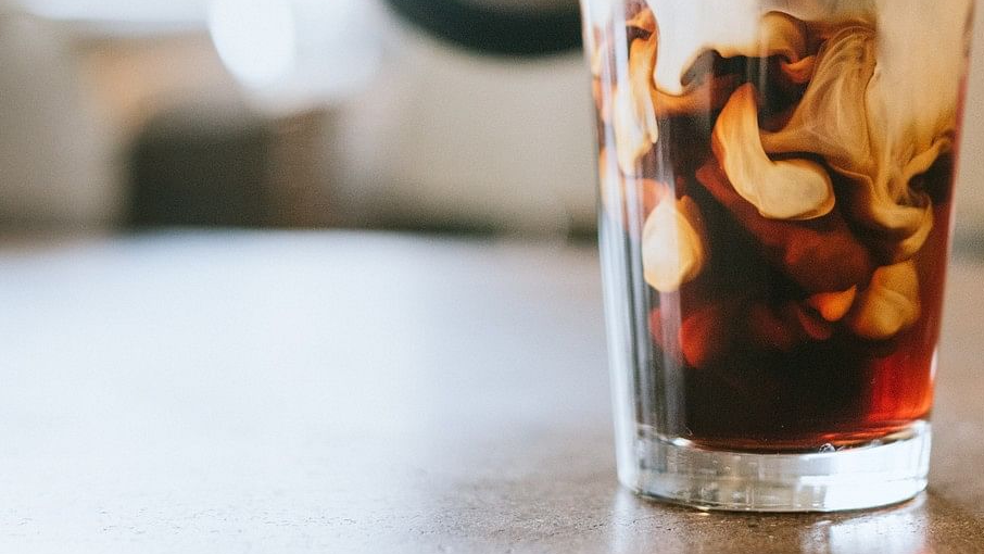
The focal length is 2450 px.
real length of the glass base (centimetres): 6
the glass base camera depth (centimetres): 46
